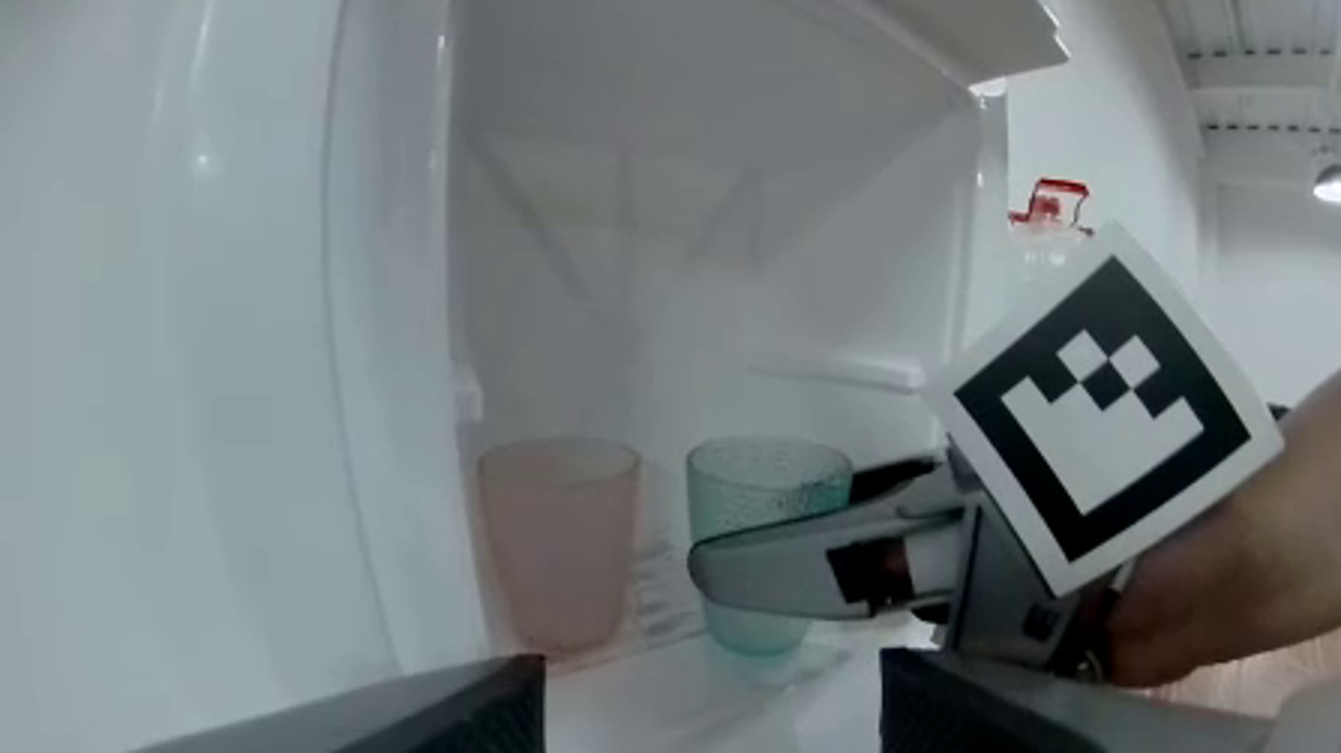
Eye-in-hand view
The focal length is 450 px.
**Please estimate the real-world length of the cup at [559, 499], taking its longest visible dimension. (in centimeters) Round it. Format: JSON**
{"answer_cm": 11}

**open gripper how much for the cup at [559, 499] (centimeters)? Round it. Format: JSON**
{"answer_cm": 7}

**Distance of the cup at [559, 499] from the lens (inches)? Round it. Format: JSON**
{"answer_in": 7}

